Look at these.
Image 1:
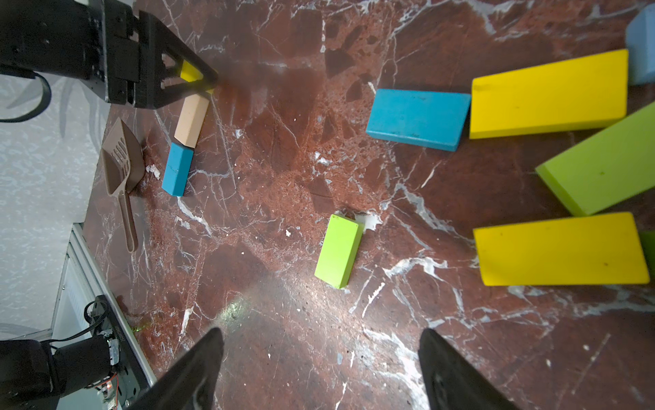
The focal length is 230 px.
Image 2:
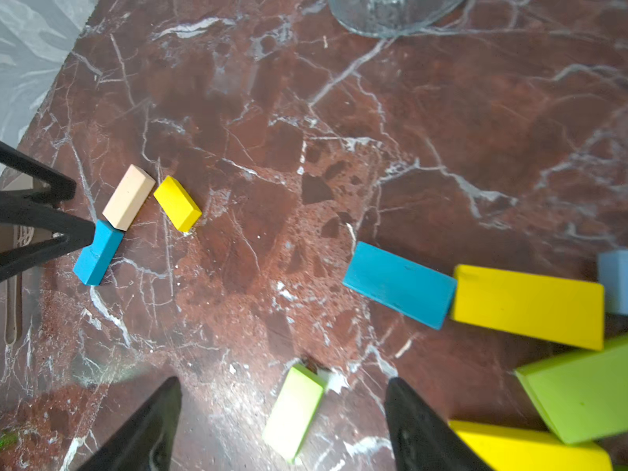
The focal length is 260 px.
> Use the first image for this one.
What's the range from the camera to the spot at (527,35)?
about 0.136 meters
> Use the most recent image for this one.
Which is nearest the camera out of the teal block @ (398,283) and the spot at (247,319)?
the teal block @ (398,283)
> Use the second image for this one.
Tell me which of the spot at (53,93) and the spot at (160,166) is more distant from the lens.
the spot at (53,93)
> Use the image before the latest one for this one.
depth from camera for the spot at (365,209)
about 0.182 meters
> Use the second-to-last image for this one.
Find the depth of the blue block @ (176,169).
about 0.292 meters
